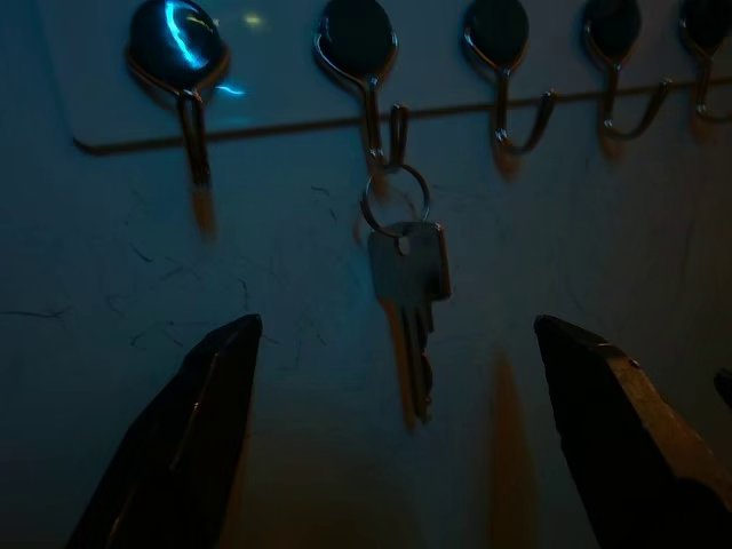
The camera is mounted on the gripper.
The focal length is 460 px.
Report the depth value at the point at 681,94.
around 15.8 cm

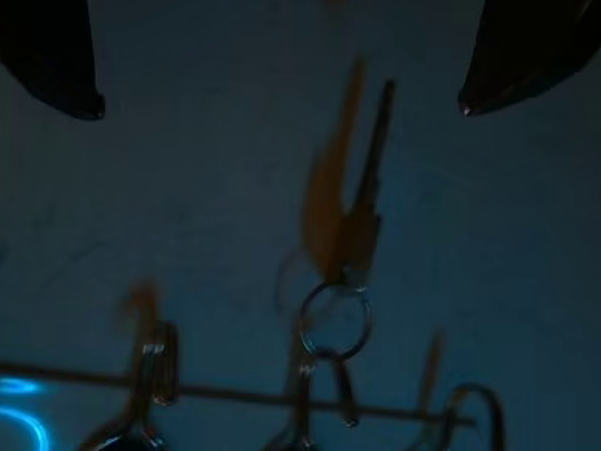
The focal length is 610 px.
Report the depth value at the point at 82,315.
around 13.5 cm

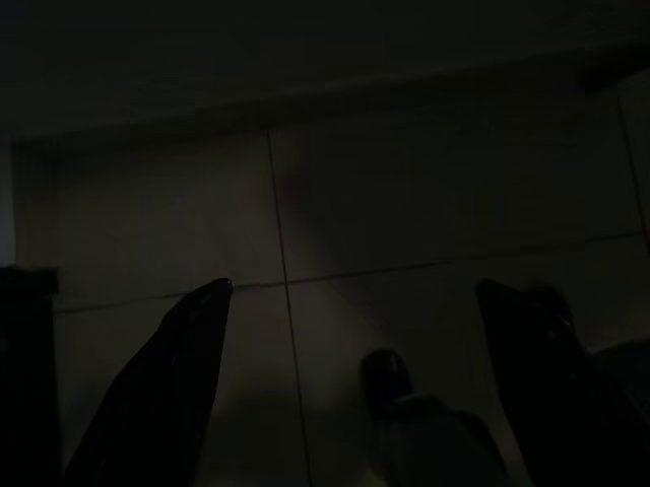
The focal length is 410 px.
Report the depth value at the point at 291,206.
around 66.0 cm

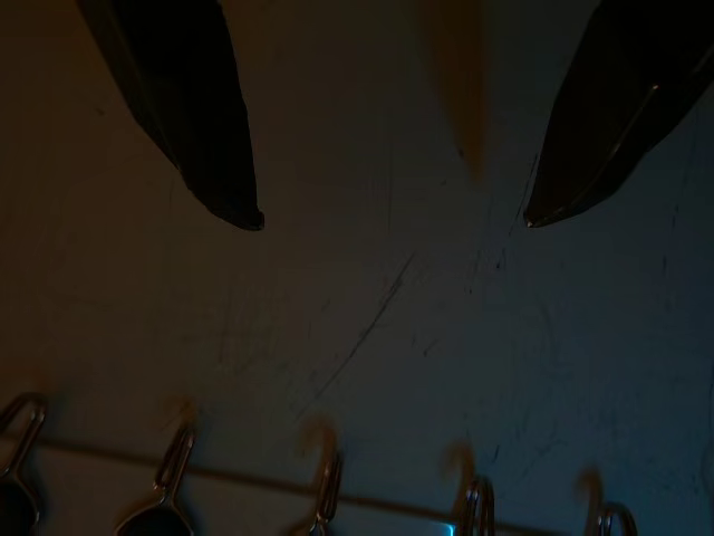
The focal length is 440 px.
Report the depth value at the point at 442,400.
around 14.1 cm

